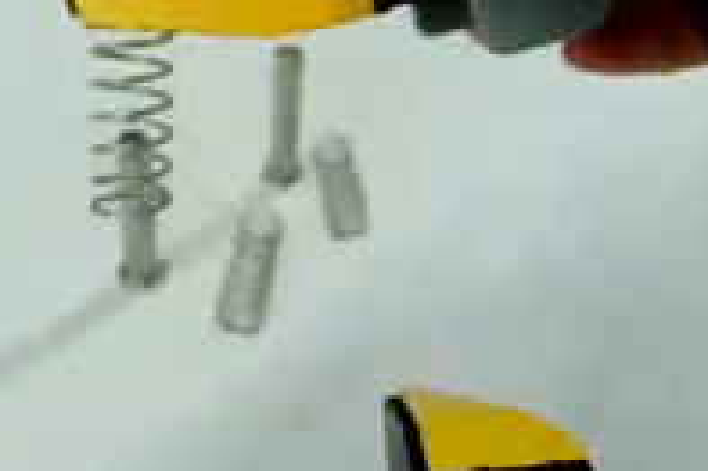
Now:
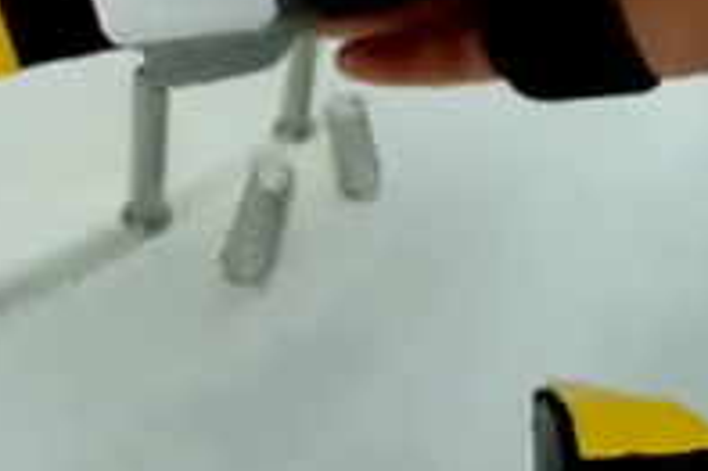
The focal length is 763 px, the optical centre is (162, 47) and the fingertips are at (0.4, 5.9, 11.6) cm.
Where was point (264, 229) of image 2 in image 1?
[256, 276]
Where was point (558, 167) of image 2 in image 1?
[546, 189]
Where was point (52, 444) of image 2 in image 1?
out of view
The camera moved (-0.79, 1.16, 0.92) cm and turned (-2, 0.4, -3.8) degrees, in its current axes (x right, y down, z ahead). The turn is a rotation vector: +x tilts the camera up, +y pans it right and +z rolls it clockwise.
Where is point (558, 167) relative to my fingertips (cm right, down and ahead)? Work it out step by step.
Same point in image 1: (546, 189)
Lens distortion: too large to triangulate
Depth by eye ≈ 28.7 cm
Right of the camera ≈ 16.6 cm
Down from the camera ≈ 5.0 cm
From the fingertips = (right, down, depth) - fingertips = (16.6, 5.0, 28.7) - (0.4, 5.9, 11.6) = (16.2, -0.9, 17.1) cm
Would closing now pinch that exact spot? no
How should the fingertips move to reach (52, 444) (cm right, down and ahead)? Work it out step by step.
Same point in image 1: out of view, so can't triangulate
Depth by eye ≈ 17.4 cm
Right of the camera ≈ -2.8 cm
Down from the camera ≈ 10.1 cm
From the fingertips = (right, down, depth) - fingertips = (-2.8, 10.1, 17.4) - (0.4, 5.9, 11.6) = (-3.2, 4.2, 5.8) cm
Would closing now pinch that exact spot? no
